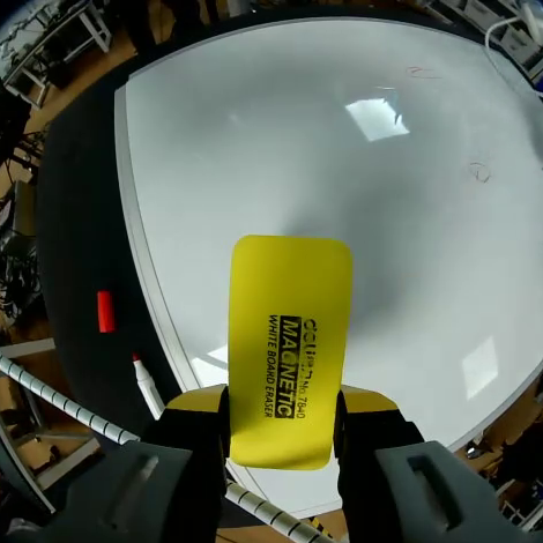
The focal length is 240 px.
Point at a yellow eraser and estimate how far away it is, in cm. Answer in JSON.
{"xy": [290, 282], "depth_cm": 8.8}
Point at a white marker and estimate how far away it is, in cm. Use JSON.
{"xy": [154, 401], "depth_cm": 17.3}
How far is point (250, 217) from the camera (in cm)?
18.1
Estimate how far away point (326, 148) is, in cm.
18.2
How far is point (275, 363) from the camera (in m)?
0.086
